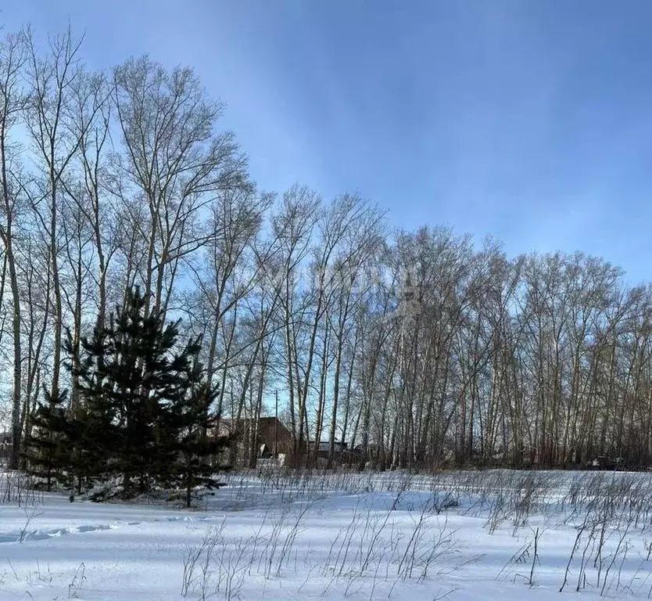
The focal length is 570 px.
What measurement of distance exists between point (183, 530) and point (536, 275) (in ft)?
110

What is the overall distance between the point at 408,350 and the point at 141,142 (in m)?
16.6

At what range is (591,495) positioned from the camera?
36.4ft

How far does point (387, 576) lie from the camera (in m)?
4.46

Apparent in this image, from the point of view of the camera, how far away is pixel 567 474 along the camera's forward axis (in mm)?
20625

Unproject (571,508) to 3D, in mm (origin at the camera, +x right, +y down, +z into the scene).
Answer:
(4216, 3570, 9750)

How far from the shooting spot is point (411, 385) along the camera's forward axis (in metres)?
28.6

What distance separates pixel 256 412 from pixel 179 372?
22788 mm

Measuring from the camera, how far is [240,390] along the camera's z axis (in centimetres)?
3959

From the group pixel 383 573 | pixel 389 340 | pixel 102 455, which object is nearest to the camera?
pixel 383 573

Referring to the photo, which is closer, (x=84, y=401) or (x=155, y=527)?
(x=155, y=527)

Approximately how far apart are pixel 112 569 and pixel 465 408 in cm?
2998

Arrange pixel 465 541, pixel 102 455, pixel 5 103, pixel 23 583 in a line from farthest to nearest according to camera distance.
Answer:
pixel 5 103
pixel 102 455
pixel 465 541
pixel 23 583

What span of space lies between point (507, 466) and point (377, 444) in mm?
13618

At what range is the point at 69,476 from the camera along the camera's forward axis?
1020 cm

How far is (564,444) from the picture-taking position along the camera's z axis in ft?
104

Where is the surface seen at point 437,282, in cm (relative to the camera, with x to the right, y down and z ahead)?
(593, -98, 3016)

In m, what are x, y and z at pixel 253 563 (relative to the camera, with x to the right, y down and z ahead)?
(-0.60, 2.17, 4.70)

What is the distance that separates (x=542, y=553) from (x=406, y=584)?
2.19 meters

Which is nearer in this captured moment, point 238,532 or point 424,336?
point 238,532

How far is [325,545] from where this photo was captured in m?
5.68

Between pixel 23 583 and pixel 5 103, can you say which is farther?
pixel 5 103

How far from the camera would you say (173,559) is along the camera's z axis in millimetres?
4715
